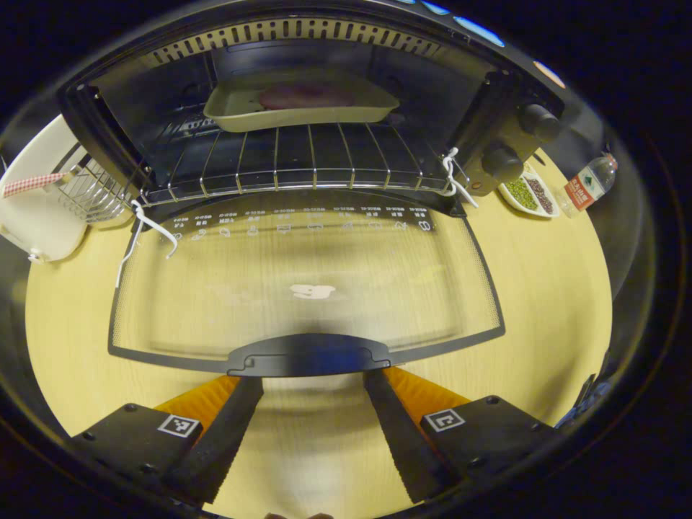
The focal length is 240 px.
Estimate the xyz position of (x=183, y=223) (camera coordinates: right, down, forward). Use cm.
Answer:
(-14.0, -3.8, 16.3)

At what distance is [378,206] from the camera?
19.6cm

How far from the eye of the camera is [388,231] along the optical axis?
0.187 meters

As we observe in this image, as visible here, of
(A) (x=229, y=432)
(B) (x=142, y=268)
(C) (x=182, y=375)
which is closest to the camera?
(A) (x=229, y=432)

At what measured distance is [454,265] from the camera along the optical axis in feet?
0.606

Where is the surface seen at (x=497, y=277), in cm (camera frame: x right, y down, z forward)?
(14.9, 1.8, 18.8)

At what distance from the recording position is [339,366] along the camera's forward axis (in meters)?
0.104

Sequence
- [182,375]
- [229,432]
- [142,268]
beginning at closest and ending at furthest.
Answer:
[229,432]
[182,375]
[142,268]

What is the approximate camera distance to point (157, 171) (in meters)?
0.126

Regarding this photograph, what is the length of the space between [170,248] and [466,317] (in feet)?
0.839

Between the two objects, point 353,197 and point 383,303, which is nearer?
point 383,303

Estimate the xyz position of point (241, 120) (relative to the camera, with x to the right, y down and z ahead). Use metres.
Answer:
(-0.068, -0.115, 0.123)

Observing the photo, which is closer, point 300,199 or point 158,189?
point 158,189

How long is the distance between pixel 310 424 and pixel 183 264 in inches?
6.64

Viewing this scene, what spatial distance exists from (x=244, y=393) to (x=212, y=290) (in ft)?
0.291

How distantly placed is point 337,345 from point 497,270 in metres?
0.179

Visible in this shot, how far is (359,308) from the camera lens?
15.7cm

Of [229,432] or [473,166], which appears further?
[473,166]

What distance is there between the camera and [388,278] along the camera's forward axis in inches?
6.66

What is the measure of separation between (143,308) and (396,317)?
0.202 m

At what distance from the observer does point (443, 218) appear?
20.4cm

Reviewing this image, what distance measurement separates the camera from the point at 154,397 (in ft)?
0.332

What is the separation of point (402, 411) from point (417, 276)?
0.115m
